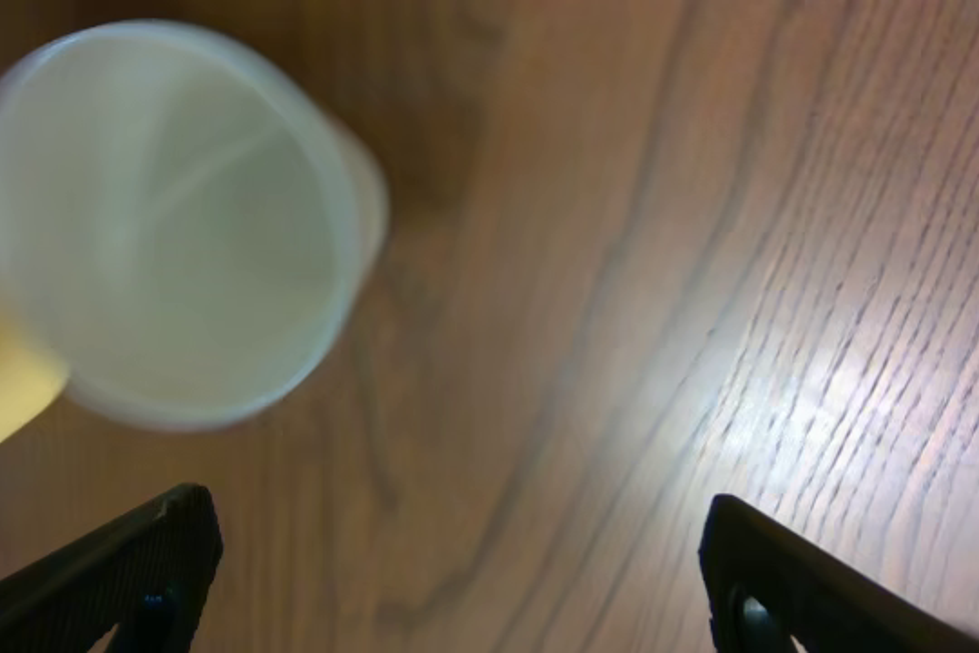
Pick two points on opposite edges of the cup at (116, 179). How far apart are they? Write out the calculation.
True size ≈ 13.6 cm
Endpoints: (3, 80), (320, 359)
Apparent size = √((320 − 3)² + (359 − 80)²) = 422 px
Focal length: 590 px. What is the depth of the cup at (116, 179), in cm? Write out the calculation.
Distance = focal length × true size ÷ apparent size = 590 × 13.6 ÷ 422 = 19.0 cm
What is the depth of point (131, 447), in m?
0.22
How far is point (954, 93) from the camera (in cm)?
16.5
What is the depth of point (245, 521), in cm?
22.4
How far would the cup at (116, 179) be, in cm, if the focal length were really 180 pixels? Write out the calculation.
Distance = focal length × true size ÷ apparent size = 180 × 13.6 ÷ 422 = 5.8 cm
